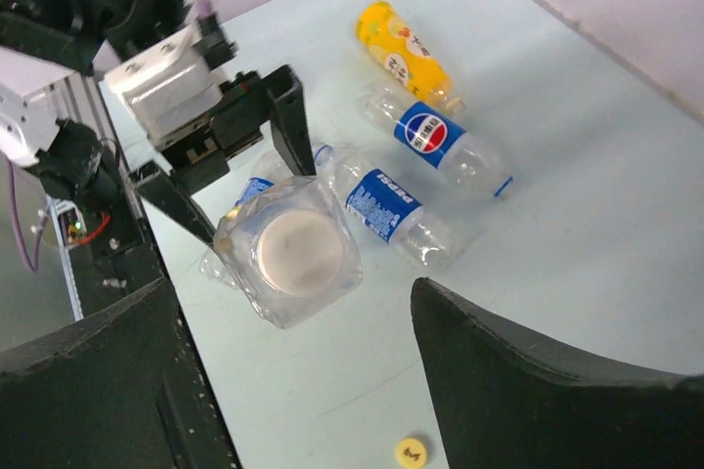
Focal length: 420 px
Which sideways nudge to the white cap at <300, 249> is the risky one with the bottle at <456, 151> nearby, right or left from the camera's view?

Right

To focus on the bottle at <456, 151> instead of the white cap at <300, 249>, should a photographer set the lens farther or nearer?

Farther

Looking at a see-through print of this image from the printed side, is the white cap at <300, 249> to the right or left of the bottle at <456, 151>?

Left

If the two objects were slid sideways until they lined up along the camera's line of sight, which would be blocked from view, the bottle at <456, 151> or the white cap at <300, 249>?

The bottle

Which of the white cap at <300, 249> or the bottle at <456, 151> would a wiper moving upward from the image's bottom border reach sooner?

The white cap

